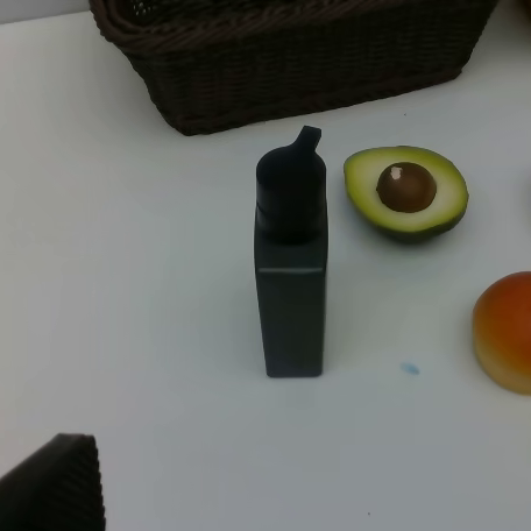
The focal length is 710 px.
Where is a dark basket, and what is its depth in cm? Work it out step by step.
Position in the image: (303, 66)
Edges: (133, 66), (462, 66)
Apparent size = 462 - 133 = 329 px
Physical size ≈ 26.2 cm
Depth = focal length · physical size / apparent size = 710 · 26.2 / 329 = 56.5 cm
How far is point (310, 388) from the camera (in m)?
0.421
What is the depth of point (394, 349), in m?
0.438
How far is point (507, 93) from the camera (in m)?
0.592
